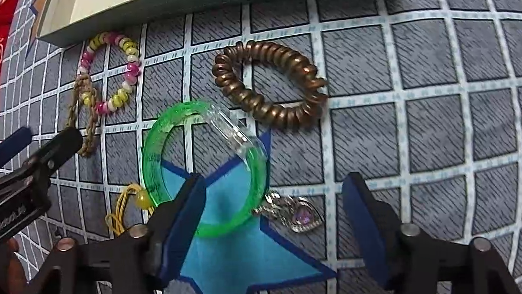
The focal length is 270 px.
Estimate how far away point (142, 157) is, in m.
0.146
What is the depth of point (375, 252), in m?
0.072
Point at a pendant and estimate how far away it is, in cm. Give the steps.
Location: (298, 214)
Opposite edges: (263, 199), (321, 225)
Apparent span = √((321 − 263)² + (225 − 199)²) = 64 px
True span ≈ 3.2 cm
Distance from the camera = focal length × true span ÷ apparent span = 270 × 3.2 ÷ 64 = 13.5 cm
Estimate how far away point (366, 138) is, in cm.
12.6
